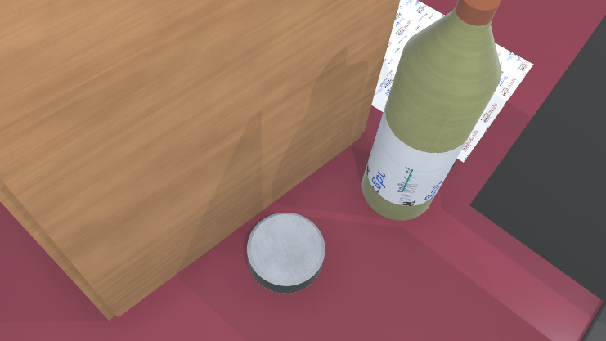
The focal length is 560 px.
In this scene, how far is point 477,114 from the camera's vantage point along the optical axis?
1.622 feet

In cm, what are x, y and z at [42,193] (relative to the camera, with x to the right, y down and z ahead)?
(-16.9, 1.5, 36.8)

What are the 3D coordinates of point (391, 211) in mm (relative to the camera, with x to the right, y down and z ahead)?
(103, 48, 656)

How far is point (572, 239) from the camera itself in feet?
1.684

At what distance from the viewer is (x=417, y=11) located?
2.771 ft

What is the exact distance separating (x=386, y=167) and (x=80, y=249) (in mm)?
309

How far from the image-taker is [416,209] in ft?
2.137

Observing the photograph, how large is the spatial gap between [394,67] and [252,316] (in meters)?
0.396

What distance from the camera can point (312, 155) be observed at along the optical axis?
0.655 meters

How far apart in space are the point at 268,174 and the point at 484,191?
22.2 centimetres

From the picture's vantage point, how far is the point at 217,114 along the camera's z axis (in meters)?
0.446

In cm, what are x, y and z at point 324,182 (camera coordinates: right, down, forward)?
(2.6, 1.5, 69.1)

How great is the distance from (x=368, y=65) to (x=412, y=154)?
0.107m

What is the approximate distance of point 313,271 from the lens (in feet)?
1.967

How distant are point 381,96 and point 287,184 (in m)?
0.196

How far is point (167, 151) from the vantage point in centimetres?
43.5

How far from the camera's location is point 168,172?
458 millimetres
